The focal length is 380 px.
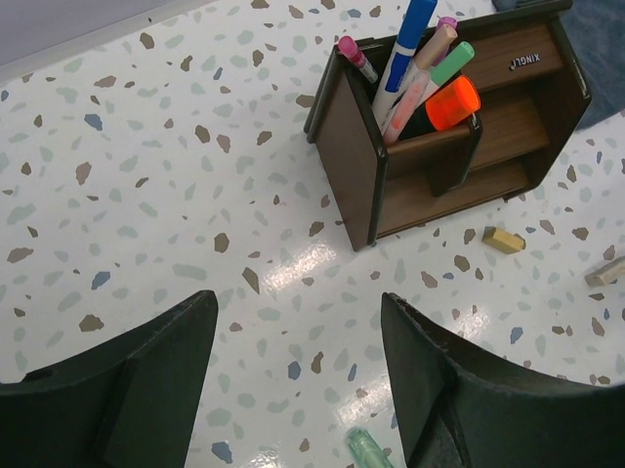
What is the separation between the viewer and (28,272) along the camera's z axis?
12.96 inches

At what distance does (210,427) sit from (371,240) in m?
0.212

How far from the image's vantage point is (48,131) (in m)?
0.357

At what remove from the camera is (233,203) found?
0.368 meters

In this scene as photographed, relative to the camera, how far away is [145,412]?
0.086 meters

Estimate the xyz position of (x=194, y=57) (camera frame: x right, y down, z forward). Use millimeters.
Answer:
(-129, -188, 394)

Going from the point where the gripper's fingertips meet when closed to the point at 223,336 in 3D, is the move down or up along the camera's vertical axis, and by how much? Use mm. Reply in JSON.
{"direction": "down", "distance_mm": 65}

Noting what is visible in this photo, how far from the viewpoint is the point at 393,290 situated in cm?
37.2

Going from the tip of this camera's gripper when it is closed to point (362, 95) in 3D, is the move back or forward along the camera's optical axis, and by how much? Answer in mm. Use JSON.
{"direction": "forward", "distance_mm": 111}

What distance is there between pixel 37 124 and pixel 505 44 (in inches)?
16.48

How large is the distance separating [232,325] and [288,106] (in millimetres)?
227

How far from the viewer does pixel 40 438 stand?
5.4 centimetres

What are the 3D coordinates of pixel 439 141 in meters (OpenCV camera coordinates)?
(0.086, -0.068, 0.269)

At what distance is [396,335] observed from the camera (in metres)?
0.120

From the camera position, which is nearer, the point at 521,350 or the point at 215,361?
the point at 215,361

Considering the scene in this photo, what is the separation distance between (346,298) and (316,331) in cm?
4.1

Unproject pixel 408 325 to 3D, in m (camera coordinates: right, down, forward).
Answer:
(0.025, 0.025, 0.107)

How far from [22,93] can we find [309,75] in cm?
28.0

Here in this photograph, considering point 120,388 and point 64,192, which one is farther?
point 64,192

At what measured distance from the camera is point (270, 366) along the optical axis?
13.43 inches

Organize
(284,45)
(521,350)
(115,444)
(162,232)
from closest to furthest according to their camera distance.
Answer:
1. (115,444)
2. (162,232)
3. (521,350)
4. (284,45)

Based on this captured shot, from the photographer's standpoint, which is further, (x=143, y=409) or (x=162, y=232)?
(x=162, y=232)

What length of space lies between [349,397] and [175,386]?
10.68 inches

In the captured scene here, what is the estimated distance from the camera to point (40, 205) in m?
0.342

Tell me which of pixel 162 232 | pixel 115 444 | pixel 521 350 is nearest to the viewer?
pixel 115 444

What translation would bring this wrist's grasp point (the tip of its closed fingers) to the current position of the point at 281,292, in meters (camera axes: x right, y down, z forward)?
(-0.026, 0.028, 0.208)

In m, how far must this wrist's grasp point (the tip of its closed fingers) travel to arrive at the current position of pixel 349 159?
0.186
